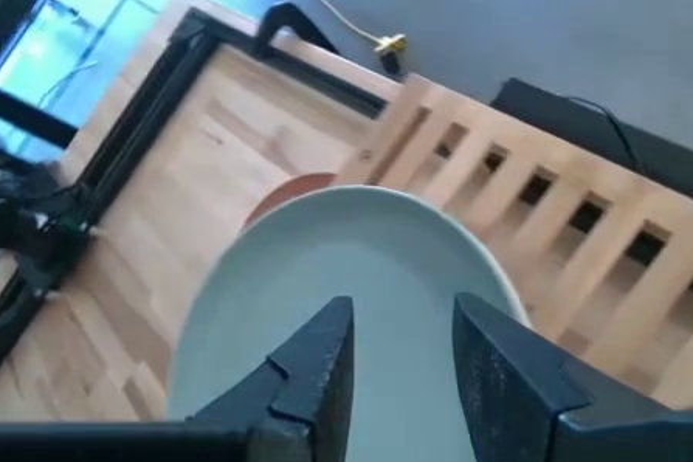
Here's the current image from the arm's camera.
How far does the grey-beige plate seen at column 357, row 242 sit to either side of the jaws? (in m)
left 0.010

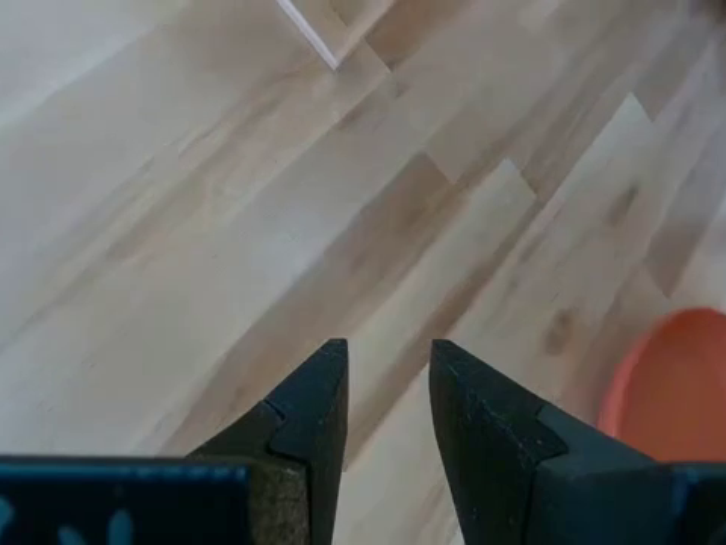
How far does the orange plate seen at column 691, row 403 sit to either side of the jaws? (in m)
right 0.246

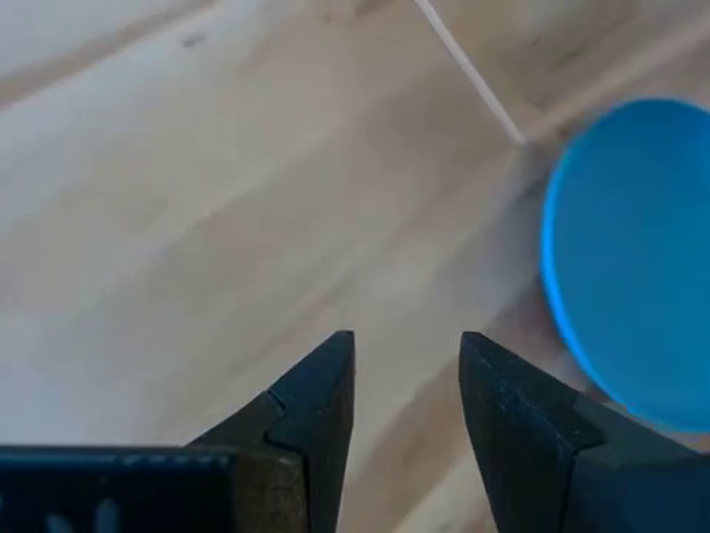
How far does the blue plate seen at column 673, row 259 sit to either side of the jaws? (in m)
right 0.188

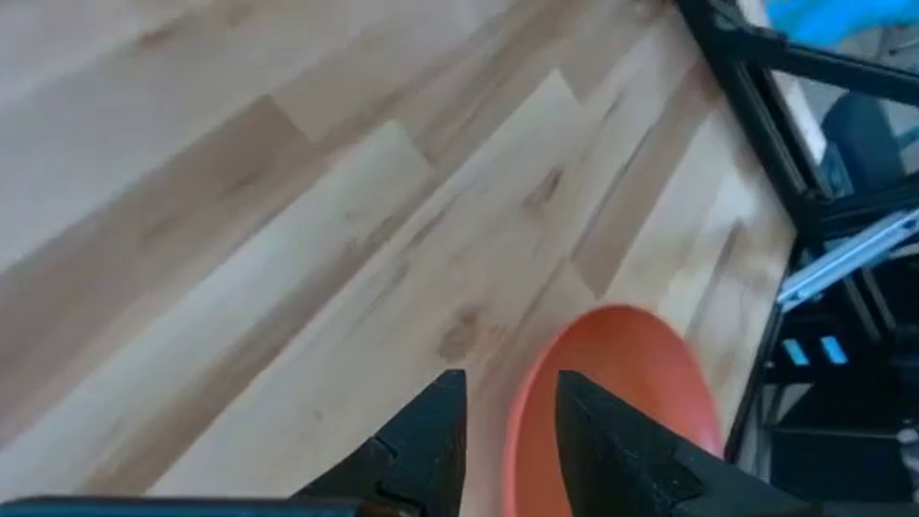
How far does the orange plate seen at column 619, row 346 sit to either side of the jaws? (in m)
right 0.088

